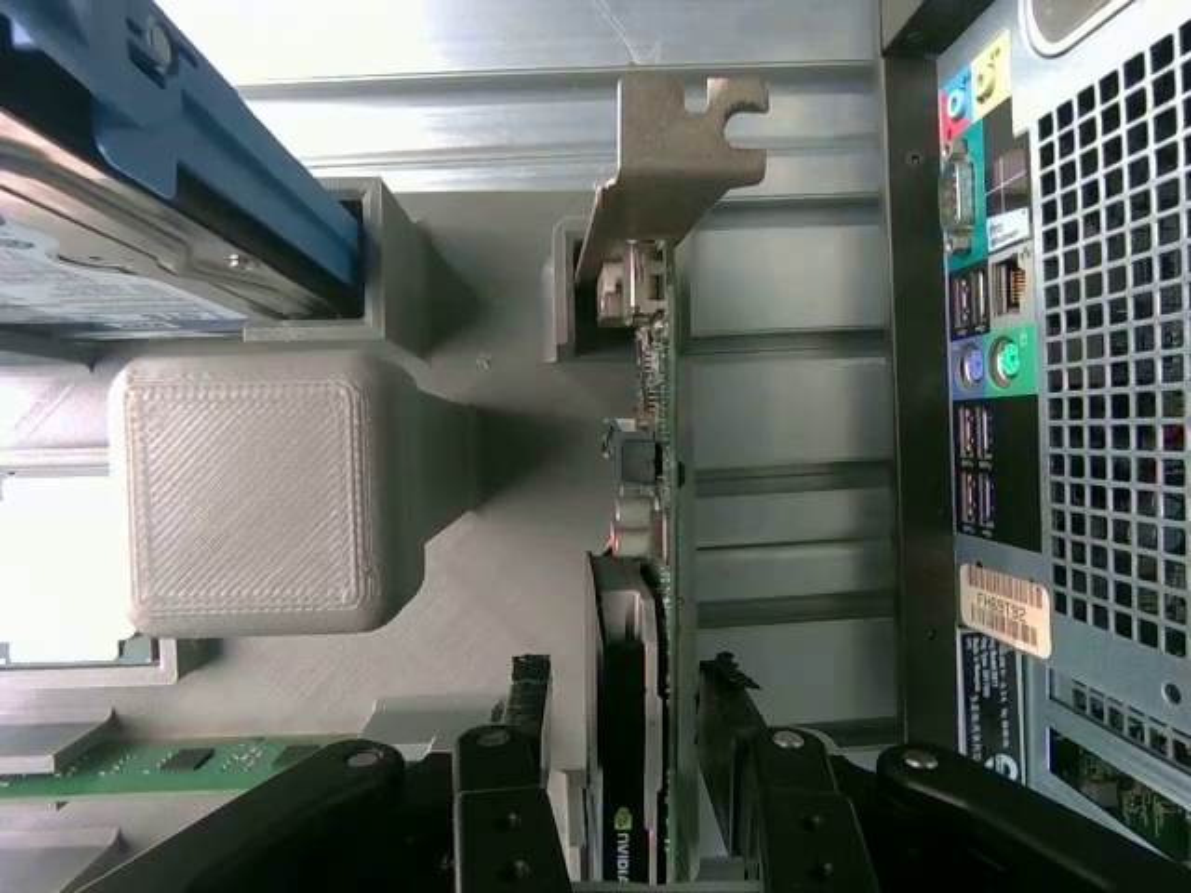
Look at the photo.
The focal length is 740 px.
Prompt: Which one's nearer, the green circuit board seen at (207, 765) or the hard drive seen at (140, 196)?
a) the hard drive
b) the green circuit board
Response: a

